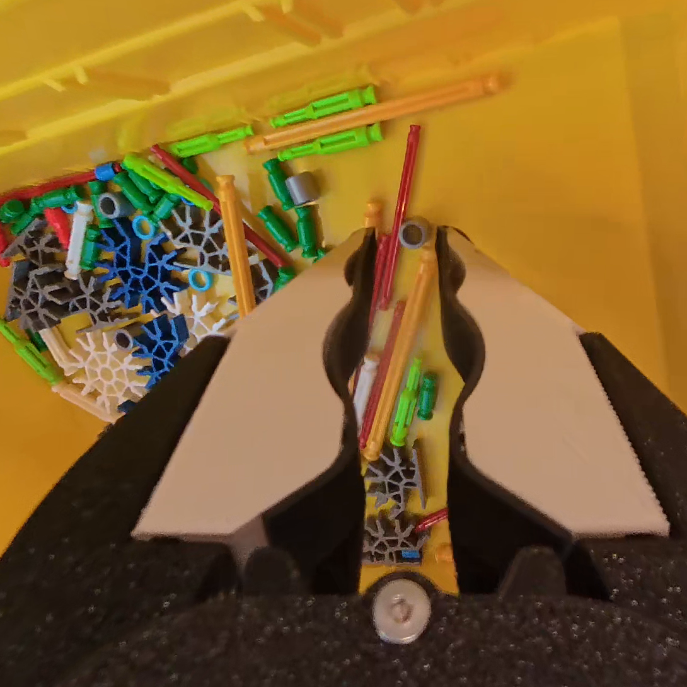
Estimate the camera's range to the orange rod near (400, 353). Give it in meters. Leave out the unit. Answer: 0.180
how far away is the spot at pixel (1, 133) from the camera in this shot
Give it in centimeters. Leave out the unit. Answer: 13.8
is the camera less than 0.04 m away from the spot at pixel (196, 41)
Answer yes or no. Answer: No.
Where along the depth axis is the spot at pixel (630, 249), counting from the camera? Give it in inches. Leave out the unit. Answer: 5.8
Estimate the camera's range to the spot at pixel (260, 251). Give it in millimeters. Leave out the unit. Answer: 188
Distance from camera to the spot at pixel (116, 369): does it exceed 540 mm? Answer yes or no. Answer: No.
